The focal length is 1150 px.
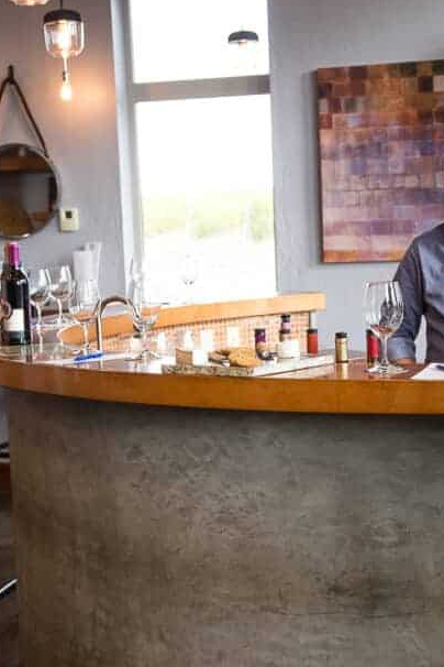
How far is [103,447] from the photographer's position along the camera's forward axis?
3.01 meters

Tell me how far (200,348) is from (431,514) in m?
0.73

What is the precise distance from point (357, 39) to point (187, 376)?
4.40 m

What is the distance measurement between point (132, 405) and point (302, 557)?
0.60 meters

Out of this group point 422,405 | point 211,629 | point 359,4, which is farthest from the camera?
point 359,4

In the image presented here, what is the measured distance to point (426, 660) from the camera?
255cm

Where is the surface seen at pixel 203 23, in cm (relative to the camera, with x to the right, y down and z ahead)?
(-11, -187, 708)

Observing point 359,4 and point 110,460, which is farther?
point 359,4

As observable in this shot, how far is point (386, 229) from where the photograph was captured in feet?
21.6

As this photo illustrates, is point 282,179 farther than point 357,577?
Yes

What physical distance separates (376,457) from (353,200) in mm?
4213

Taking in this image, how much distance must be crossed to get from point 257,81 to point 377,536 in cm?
485

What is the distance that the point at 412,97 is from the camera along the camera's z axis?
254 inches

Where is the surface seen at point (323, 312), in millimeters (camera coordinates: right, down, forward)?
(590, -124, 6680)

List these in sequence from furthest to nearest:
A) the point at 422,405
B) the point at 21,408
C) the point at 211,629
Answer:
the point at 21,408 → the point at 211,629 → the point at 422,405

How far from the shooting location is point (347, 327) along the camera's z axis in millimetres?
6766

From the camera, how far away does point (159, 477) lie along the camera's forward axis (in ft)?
9.41

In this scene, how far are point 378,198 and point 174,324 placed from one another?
7.02 ft

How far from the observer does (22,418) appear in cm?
345

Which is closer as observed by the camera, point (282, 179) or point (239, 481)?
point (239, 481)

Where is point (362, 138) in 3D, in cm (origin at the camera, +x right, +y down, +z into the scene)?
(80, -111, 656)

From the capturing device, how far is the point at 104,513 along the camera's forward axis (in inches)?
119

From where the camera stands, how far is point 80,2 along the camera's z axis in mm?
7110
